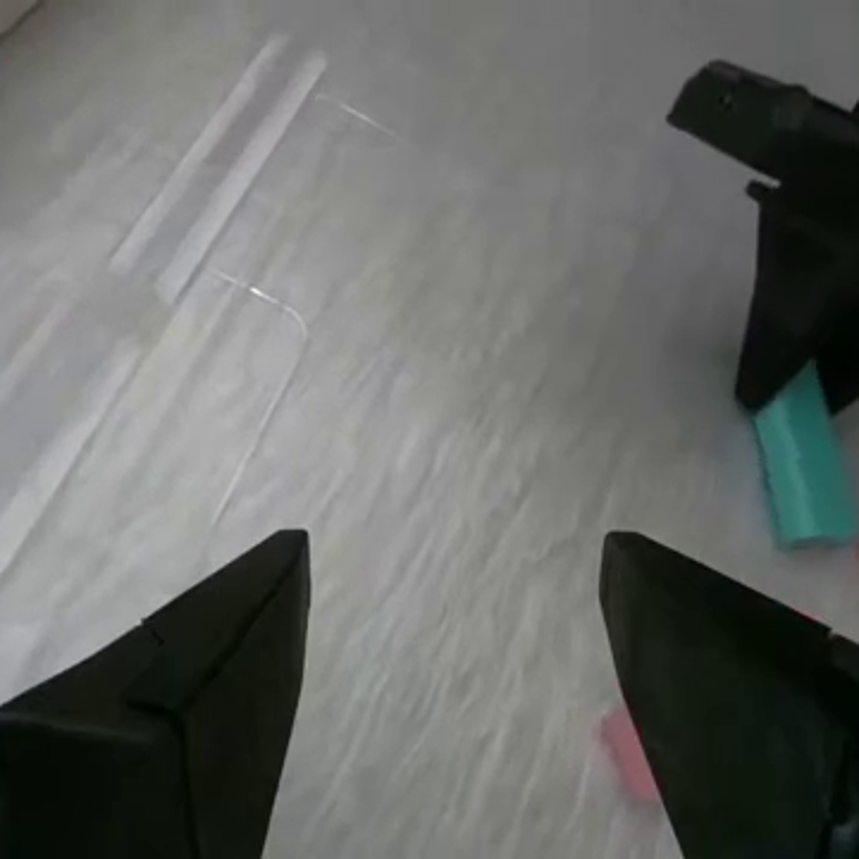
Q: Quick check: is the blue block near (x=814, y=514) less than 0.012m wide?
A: Nope.
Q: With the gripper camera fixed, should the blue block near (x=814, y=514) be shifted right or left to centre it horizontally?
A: Left.
